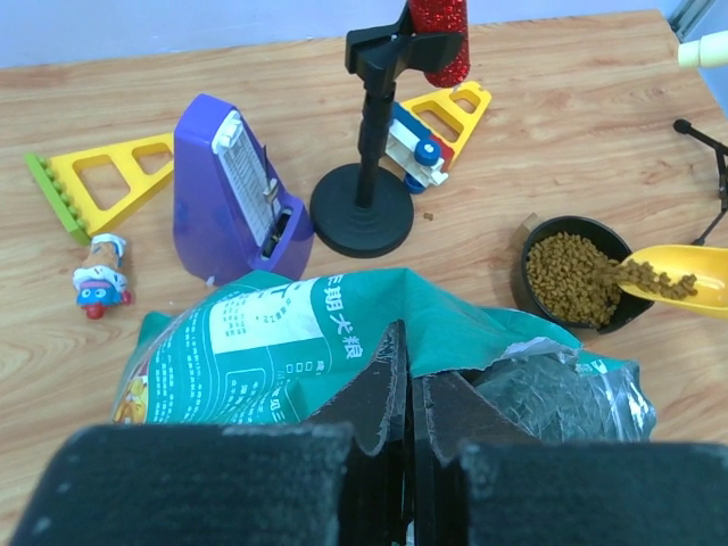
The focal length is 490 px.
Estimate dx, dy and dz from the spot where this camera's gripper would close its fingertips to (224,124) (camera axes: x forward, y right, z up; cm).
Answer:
(17.8, -10.3, 11.4)

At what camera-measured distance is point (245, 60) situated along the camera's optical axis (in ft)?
1.97

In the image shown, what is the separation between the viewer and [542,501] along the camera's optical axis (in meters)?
0.03

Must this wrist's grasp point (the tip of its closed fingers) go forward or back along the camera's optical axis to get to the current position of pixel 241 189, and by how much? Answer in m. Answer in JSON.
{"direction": "forward", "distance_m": 0.223}

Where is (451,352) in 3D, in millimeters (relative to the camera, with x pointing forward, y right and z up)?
(119, 21, -19)

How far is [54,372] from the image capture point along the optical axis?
45.0 cm

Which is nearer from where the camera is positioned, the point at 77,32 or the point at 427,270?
the point at 427,270

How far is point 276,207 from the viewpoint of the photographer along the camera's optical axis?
0.44 meters

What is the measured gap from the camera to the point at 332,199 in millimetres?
517

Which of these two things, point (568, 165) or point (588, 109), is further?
point (588, 109)

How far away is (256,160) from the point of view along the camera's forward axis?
0.38 meters

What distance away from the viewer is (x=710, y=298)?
0.38 meters

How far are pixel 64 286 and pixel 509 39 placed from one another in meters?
0.60

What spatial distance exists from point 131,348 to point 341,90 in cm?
36.5

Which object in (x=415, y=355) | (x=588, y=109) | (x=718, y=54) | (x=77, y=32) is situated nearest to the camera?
(x=415, y=355)

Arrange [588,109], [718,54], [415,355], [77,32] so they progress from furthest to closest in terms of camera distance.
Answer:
[588,109]
[77,32]
[718,54]
[415,355]

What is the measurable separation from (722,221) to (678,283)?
0.860 feet

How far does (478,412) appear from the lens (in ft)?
0.27

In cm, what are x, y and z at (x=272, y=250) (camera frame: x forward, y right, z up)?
(45.8, -8.2, 2.0)

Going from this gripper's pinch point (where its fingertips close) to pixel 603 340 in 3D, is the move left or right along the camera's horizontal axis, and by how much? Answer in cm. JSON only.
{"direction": "right", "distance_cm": 23.9}

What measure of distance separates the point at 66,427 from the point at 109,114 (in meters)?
0.33

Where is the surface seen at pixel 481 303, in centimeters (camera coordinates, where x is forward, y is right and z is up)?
(50.2, 12.3, -3.1)

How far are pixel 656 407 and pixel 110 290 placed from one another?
1.754 ft

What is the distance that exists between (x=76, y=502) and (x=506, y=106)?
0.65m

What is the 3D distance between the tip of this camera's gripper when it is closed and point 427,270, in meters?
0.37

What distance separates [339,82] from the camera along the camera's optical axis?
601 mm

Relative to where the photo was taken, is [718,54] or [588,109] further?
[588,109]
